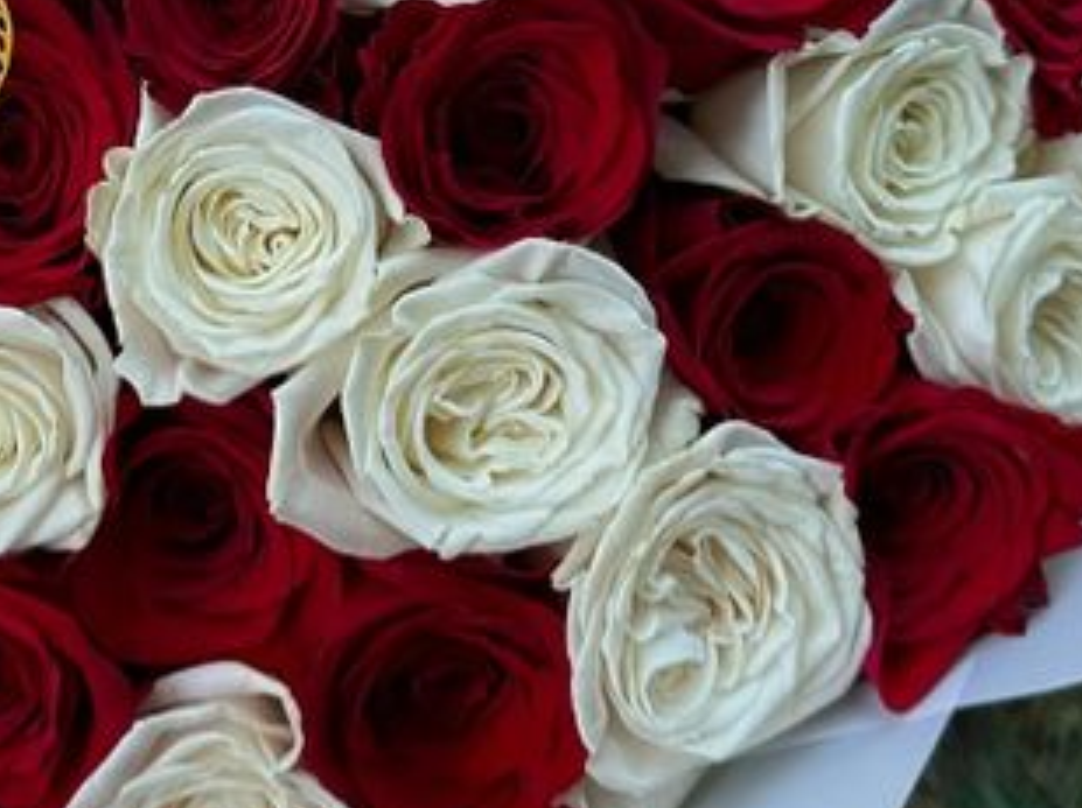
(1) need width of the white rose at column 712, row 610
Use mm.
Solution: About 72 millimeters, judging by the image.
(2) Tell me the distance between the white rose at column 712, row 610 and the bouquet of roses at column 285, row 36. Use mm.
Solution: Roughly 134 millimeters in a straight line.
